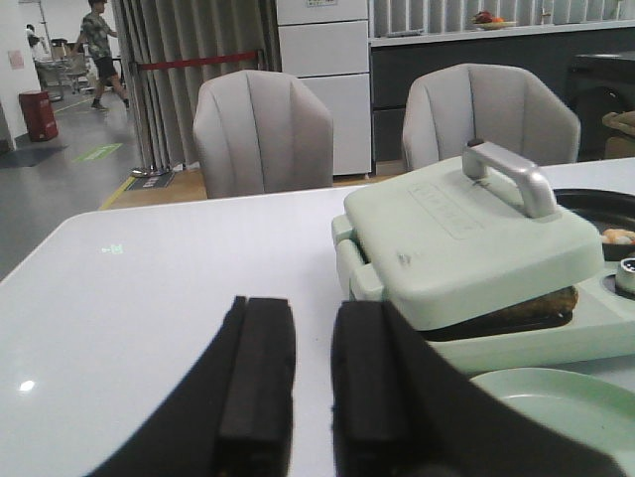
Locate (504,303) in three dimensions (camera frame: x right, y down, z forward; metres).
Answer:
(0.137, 0.064, 0.361)

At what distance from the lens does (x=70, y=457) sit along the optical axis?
361mm

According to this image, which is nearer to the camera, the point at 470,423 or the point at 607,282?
the point at 470,423

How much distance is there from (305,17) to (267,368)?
325.4 centimetres

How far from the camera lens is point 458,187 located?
1.609ft

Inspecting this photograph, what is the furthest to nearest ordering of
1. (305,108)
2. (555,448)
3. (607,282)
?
(305,108) → (607,282) → (555,448)

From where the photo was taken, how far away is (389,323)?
4.01 inches

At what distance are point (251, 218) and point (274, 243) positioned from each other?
0.120 meters

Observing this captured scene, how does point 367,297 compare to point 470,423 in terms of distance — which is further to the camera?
point 367,297

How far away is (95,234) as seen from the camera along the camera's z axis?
30.77 inches

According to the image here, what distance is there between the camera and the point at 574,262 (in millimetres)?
356

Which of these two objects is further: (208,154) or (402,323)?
(208,154)

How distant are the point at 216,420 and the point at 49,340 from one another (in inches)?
20.56

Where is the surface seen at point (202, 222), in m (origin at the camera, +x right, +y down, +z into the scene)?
(-0.191, 0.009, 0.804)

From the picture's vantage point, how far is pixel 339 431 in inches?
3.31

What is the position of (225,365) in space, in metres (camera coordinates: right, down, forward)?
(-0.016, 0.026, 0.084)

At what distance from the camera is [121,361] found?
1.533 ft

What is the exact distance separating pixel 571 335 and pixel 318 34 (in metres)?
3.012

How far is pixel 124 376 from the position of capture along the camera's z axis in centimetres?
44.6

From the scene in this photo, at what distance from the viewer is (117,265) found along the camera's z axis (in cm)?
66.6

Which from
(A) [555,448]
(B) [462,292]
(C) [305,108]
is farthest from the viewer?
(C) [305,108]

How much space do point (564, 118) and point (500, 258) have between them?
1112 mm

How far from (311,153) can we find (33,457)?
1441mm
